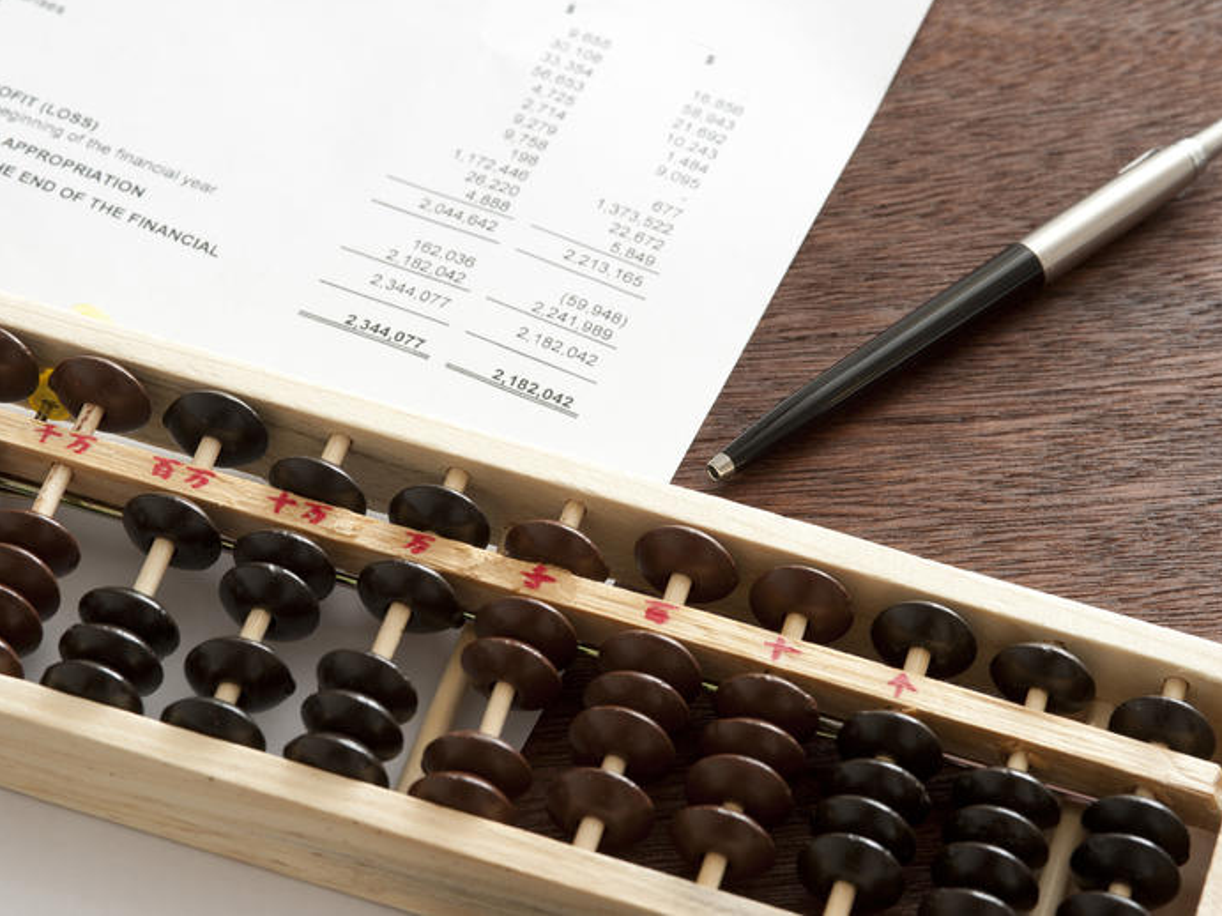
**Question:** Could you estimate how far the dark brown bead at x=600, y=805 is from the camera, in m? Round it.
**Answer:** 0.40 m

**Question:** What's the distance to the spot at pixel x=874, y=94 from the camera position, in m? Round it.
**Answer:** 0.51 m

**Question:** Quick one: depth of the black pen barrel, in m? Round it.
**Answer:** 0.47 m

**Question:** Could you tell me how far apart the dark brown bead at x=600, y=805 and the abacus bead at x=803, y=602 really are, in m? Round it.
**Answer:** 0.05 m

**Question:** nearer the camera? the spot at pixel x=1023, y=61 or the abacus bead at x=803, y=602
**Answer:** the abacus bead at x=803, y=602

**Question:** Give me the direct distance from the spot at pixel x=874, y=94 to the black pen barrel at x=893, y=349. Give it in m. Round it.
**Answer:** 0.07 m

**Question:** Any idea how far the spot at pixel x=80, y=2 is from the ballpoint pen at x=991, y=283, in m? Round it.
**Answer:** 0.20 m

**Question:** Find the distance between the spot at pixel x=690, y=510 and the spot at pixel x=1023, y=61. Give it in m. Round it.
**Answer:** 0.15 m

